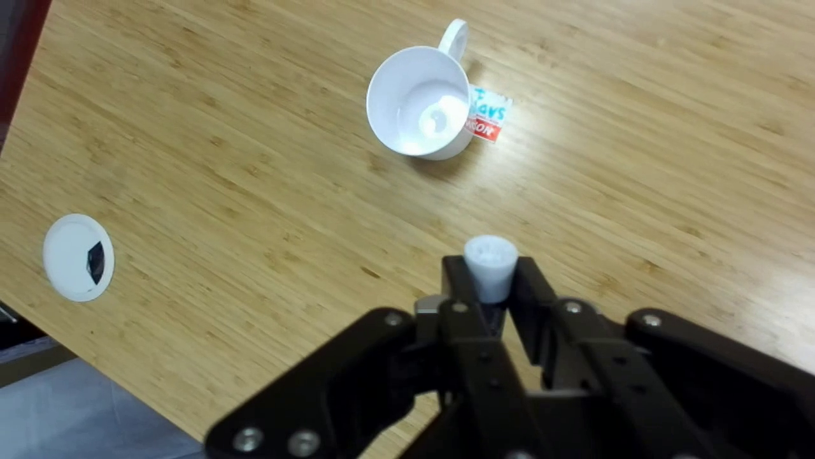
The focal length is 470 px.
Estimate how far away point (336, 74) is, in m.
0.415
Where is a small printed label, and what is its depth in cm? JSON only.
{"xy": [488, 114], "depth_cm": 38.4}
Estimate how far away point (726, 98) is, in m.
0.342
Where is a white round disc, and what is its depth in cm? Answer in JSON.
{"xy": [77, 258], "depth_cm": 49.3}
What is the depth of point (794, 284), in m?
0.339
